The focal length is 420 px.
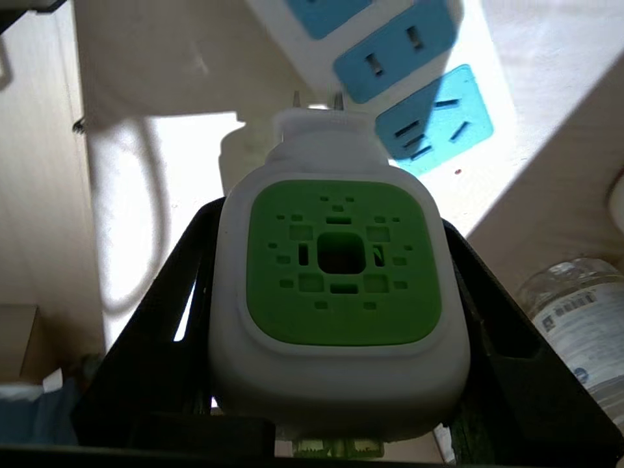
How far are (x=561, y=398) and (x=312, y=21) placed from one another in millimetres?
133

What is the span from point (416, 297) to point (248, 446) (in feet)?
0.13

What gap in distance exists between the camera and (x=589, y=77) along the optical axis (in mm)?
184

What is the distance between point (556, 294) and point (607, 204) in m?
0.07

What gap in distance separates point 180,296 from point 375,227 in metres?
0.04

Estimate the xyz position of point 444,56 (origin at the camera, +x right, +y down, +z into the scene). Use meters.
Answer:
(0.051, -0.069, 0.165)

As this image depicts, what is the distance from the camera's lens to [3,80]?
87.3 cm

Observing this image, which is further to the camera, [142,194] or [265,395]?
[142,194]

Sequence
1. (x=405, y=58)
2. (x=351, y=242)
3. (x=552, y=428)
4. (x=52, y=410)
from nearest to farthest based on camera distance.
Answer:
(x=552, y=428), (x=351, y=242), (x=405, y=58), (x=52, y=410)

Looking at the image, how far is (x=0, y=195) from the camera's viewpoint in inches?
42.27

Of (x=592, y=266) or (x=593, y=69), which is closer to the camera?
(x=593, y=69)

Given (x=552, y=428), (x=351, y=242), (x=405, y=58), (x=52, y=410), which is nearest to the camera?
(x=552, y=428)

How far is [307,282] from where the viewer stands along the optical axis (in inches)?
3.16

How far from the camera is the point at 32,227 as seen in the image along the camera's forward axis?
3.845ft

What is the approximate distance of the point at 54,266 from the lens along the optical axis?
1.30 metres

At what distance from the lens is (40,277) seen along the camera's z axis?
1323 millimetres

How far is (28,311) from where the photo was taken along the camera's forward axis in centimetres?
141.9

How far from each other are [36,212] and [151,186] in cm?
117.7

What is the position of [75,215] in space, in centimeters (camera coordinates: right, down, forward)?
(-68.1, -5.3, 116.9)

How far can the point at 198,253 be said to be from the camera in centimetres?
9.6

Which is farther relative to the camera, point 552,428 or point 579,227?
point 579,227

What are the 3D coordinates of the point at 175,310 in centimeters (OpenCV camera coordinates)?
(-2.7, 1.5, 8.2)

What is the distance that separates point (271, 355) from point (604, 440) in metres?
0.05
